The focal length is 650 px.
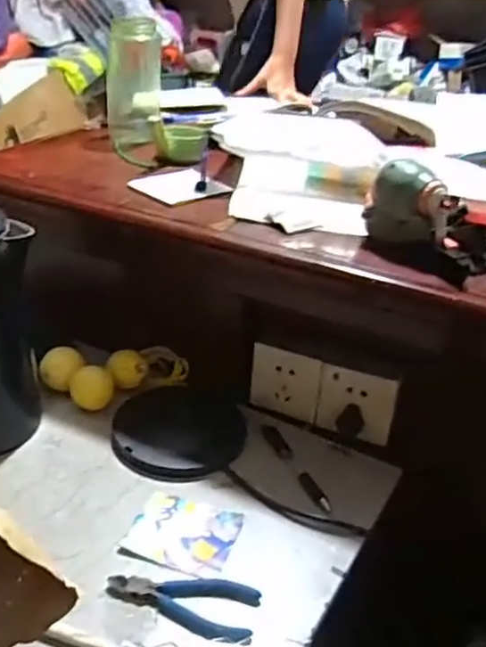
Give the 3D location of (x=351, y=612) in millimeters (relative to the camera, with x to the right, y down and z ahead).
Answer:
(130, 345, 763)

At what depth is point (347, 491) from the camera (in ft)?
2.221

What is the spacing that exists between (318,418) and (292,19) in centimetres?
90.1

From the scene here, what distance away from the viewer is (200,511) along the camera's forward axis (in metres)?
0.628

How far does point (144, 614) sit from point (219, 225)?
400 mm

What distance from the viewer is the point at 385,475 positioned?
69.6 cm

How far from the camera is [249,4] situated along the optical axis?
4.663 feet

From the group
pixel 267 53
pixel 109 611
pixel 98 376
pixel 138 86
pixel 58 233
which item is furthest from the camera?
pixel 267 53

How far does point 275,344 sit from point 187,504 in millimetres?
238

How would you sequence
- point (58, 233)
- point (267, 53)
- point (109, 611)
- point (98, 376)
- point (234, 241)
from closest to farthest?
point (109, 611), point (234, 241), point (98, 376), point (58, 233), point (267, 53)

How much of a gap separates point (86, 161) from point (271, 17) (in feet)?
2.163

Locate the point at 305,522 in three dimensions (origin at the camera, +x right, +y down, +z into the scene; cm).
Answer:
(6.1, 19.6, 63.2)

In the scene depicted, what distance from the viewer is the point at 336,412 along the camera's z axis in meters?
0.775

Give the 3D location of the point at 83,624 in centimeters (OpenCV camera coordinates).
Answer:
(-12.9, 24.4, 50.7)

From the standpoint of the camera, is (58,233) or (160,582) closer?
(160,582)

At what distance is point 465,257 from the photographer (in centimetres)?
64.7

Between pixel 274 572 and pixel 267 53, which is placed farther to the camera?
pixel 267 53

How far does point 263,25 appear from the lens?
1377 millimetres

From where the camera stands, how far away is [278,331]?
0.782 meters

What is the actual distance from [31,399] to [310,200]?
38.6 centimetres

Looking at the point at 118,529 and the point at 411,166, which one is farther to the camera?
the point at 411,166

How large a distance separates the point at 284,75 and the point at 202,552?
103.0cm

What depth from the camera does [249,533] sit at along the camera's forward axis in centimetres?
61.2
